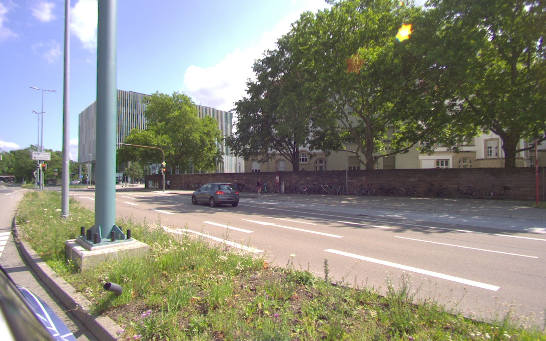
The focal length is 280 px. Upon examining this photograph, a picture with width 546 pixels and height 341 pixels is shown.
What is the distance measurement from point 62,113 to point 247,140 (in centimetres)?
2127

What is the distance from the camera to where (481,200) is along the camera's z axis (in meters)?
19.2

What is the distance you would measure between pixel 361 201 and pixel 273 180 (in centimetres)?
1255

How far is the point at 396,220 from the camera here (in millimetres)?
12612

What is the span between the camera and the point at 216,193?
1667cm

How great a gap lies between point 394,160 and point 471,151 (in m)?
21.0

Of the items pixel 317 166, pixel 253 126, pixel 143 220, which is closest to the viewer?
pixel 143 220

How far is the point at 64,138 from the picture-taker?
8.95 metres

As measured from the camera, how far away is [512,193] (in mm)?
19298

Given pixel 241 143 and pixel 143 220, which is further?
pixel 241 143

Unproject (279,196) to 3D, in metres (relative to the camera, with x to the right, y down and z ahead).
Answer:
(1.05, 2.45, 26.77)

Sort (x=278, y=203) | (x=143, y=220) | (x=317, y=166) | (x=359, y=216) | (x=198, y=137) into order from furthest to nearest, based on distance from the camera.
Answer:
(x=317, y=166), (x=198, y=137), (x=278, y=203), (x=359, y=216), (x=143, y=220)

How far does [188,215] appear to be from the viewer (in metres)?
13.1

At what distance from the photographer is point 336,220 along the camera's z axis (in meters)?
12.0

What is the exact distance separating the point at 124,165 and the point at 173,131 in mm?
9129

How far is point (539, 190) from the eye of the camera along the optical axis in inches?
736

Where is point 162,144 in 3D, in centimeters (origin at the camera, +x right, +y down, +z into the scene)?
(-1503, -346, 4005)

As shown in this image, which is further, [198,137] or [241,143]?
[198,137]

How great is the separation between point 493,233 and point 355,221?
4.52m

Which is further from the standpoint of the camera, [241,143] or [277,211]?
[241,143]

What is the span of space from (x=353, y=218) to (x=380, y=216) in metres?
1.81

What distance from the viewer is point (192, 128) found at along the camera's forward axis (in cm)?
4514

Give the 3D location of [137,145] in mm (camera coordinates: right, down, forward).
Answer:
(-19947, -3531, 43063)
